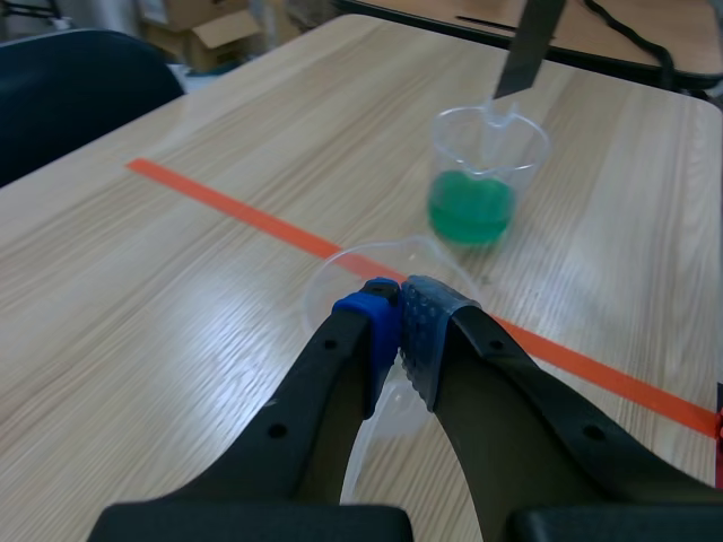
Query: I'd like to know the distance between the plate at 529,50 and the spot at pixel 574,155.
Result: ~22 centimeters
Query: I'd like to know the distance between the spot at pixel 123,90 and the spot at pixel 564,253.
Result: ~52 centimeters
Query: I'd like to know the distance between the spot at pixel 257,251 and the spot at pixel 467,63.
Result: ~47 centimeters
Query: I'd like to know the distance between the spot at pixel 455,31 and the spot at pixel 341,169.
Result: ~45 centimeters
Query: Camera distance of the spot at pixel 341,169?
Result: ~46 centimeters
